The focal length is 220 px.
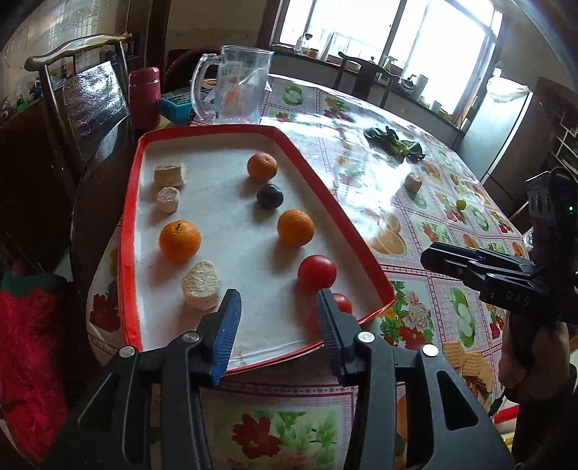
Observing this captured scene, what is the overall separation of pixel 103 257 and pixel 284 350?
18.5 cm

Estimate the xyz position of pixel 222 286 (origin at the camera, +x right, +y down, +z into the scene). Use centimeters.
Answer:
(-4.4, 4.0, 17.2)

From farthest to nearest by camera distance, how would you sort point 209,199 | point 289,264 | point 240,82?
point 240,82 > point 209,199 > point 289,264

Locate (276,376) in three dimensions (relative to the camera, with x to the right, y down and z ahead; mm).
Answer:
(-1, 100, 138)

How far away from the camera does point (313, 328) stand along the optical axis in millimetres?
165

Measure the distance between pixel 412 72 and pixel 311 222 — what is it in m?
1.924

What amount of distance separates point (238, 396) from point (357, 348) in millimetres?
102

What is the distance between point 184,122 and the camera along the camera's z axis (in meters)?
0.341

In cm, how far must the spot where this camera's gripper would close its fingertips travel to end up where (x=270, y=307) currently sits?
4.5

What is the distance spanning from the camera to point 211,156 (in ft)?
0.910

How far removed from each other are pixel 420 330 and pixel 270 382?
0.526 ft

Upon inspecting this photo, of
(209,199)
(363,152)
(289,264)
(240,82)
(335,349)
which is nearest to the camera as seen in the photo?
(335,349)

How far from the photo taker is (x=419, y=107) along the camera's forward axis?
1284 millimetres

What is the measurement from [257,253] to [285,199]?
3.32 inches

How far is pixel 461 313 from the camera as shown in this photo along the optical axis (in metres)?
0.204

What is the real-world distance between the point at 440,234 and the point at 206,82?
26.04 inches

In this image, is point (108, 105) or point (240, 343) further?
point (108, 105)

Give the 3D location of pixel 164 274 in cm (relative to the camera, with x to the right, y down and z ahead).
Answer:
(-9.4, 3.1, 16.5)

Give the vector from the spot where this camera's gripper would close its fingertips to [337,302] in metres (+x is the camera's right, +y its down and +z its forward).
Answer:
(0.045, 0.014, 0.026)

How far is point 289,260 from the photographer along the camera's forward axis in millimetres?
203

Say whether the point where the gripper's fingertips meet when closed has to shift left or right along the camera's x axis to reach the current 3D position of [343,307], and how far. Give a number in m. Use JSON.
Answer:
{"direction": "right", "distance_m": 0.050}

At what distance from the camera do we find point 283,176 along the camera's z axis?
11.07 inches

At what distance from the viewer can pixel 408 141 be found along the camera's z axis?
1.573 ft

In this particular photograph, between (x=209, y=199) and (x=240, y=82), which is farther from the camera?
(x=240, y=82)

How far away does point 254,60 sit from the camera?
0.241 meters

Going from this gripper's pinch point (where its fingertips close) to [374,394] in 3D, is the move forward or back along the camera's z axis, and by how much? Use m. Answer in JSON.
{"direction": "back", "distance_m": 0.083}

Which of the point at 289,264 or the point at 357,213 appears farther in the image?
the point at 357,213
